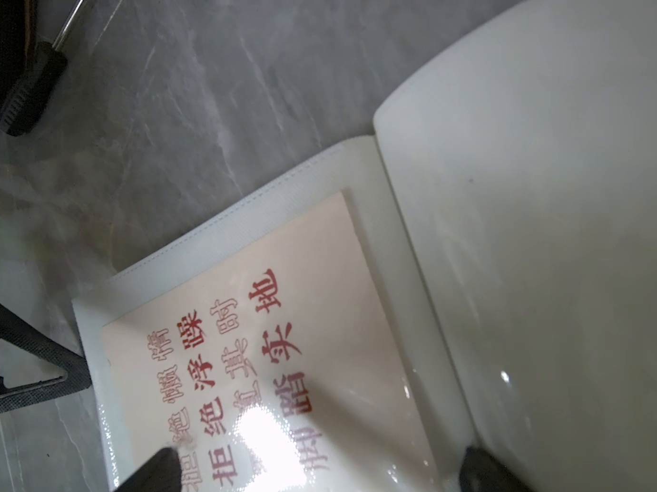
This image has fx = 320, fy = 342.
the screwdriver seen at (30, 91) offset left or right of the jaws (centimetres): left 16
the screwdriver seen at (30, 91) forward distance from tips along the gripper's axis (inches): 5
